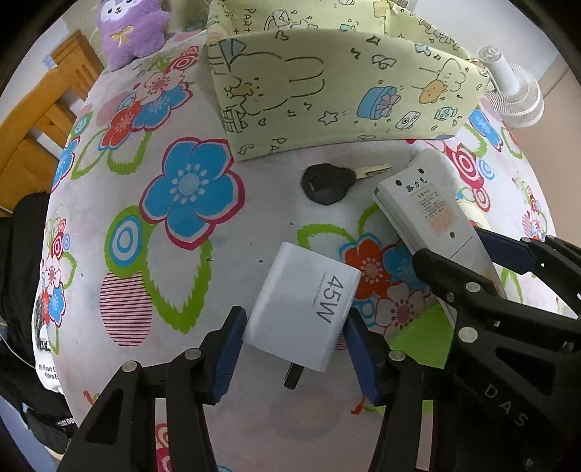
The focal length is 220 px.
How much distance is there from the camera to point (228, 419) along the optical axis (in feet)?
0.381

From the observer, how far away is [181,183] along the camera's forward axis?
0.148m

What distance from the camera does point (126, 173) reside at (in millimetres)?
149

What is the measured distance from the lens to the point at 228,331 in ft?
0.300

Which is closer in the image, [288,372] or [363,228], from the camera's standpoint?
[288,372]

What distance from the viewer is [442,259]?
9.4cm

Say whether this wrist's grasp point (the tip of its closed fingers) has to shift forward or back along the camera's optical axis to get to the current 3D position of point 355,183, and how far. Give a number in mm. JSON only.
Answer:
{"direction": "forward", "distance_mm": 22}

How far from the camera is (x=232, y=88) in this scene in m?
0.086

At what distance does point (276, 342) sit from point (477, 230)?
0.466 feet

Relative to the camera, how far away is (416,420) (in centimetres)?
4.1

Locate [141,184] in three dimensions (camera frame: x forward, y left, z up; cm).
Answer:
(14.7, 12.5, 5.7)

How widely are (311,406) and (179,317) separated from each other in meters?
0.105

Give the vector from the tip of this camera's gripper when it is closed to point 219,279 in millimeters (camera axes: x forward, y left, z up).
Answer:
(5, 46, 18)

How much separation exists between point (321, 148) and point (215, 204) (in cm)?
8.9

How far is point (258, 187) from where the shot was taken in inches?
5.86

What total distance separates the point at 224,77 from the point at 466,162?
0.234 m

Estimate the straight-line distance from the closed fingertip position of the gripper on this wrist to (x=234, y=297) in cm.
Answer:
3.7

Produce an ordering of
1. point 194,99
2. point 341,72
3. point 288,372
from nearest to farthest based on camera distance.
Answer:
point 341,72 → point 288,372 → point 194,99

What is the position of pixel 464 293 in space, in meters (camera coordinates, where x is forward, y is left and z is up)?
(0.070, -0.070, -0.016)

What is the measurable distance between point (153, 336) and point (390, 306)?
16.4 centimetres

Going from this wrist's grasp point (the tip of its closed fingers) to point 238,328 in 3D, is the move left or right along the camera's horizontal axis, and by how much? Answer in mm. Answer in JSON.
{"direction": "left", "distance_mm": 26}

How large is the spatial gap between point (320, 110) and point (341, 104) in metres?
0.014

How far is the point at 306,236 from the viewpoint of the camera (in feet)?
0.469

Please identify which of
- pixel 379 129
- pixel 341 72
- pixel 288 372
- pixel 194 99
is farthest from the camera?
pixel 194 99

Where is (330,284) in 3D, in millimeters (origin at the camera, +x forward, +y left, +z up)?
(108, -19, -15)

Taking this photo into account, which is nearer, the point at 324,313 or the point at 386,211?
the point at 324,313
